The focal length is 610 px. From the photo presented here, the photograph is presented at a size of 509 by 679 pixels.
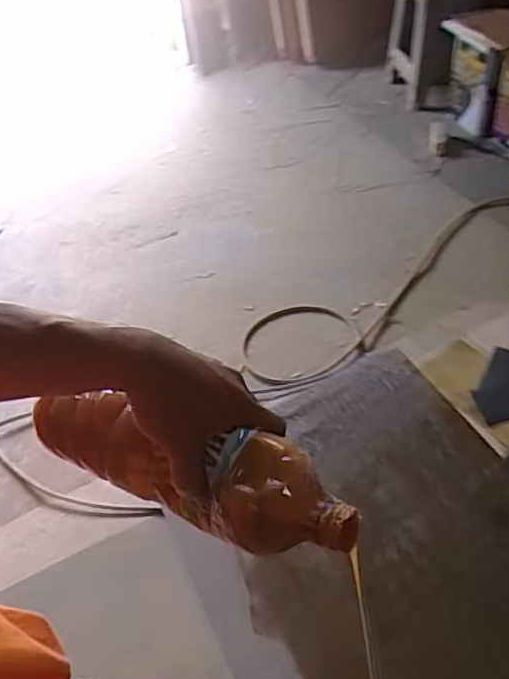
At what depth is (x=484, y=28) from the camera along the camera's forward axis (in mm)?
2310

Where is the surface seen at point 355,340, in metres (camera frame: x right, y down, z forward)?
(0.324, 0.005, 1.948)

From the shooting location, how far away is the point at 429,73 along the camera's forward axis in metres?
2.673

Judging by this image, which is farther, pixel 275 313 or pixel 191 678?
pixel 275 313

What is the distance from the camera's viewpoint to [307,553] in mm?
766

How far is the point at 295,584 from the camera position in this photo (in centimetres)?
76.1

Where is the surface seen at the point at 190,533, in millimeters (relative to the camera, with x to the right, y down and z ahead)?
(-149, 451, 1386)

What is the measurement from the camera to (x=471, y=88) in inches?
98.81

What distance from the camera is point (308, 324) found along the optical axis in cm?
198.7

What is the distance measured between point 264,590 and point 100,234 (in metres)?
2.016

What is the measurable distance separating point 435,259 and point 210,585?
4.434 feet

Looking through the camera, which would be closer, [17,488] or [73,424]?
[73,424]

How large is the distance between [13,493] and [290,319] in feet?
3.249

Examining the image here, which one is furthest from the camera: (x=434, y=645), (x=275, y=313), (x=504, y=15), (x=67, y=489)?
(x=504, y=15)

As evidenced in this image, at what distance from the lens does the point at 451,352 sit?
106.0 centimetres

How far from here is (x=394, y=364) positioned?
0.987 metres

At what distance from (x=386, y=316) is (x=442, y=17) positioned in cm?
125.5

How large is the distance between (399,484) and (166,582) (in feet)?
2.372

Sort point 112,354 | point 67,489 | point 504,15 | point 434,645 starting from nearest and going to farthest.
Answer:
point 112,354 < point 434,645 < point 67,489 < point 504,15

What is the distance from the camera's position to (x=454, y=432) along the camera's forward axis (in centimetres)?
87.1

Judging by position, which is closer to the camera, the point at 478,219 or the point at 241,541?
the point at 241,541

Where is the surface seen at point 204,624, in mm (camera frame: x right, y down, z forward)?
(-108, 614, 1274)

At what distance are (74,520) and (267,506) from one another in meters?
1.264
